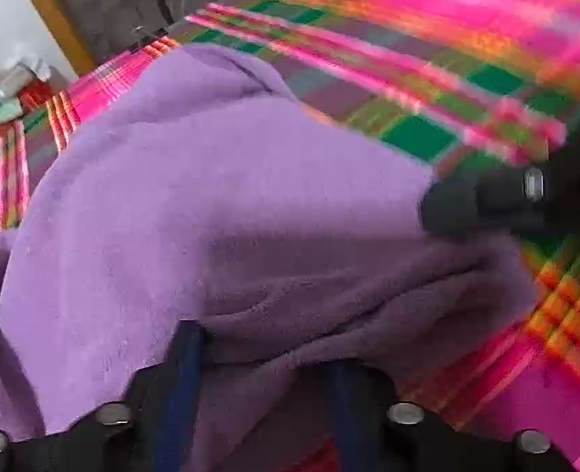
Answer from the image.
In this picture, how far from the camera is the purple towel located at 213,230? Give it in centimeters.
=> Approximately 13.9 cm
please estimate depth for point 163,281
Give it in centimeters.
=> Approximately 13.3 cm
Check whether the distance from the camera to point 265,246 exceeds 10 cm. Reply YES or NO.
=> YES
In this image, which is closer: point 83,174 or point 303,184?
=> Point 303,184
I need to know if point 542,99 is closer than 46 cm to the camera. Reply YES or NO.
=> YES
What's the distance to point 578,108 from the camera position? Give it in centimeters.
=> Approximately 18.7 cm
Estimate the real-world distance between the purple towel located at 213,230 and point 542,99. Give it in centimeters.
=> Approximately 19.3 cm
